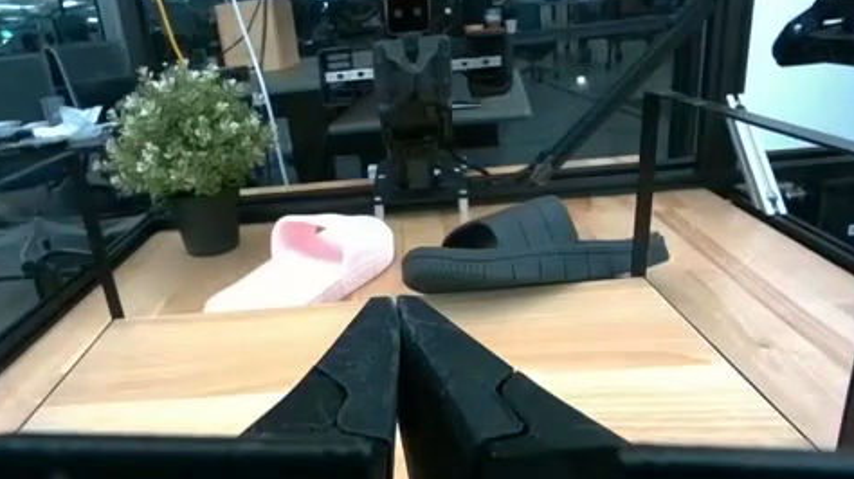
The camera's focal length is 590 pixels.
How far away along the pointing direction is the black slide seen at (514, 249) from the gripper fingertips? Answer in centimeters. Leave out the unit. 31.1
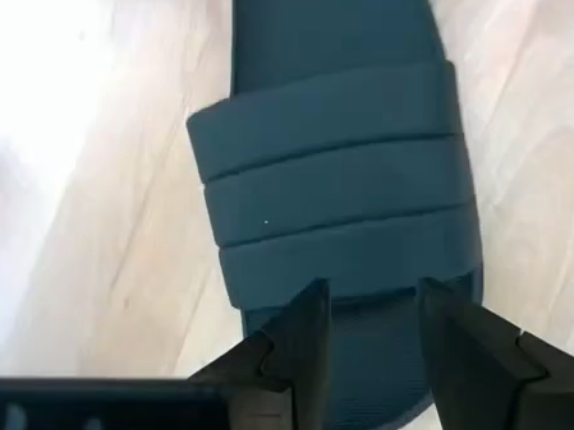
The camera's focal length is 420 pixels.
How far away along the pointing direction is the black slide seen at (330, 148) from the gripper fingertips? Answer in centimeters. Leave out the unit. 4.4
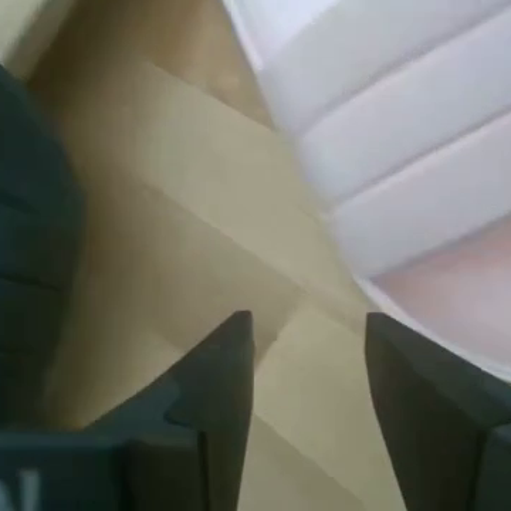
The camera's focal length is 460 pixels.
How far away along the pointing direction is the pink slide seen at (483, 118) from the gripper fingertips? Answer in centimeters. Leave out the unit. 2.2
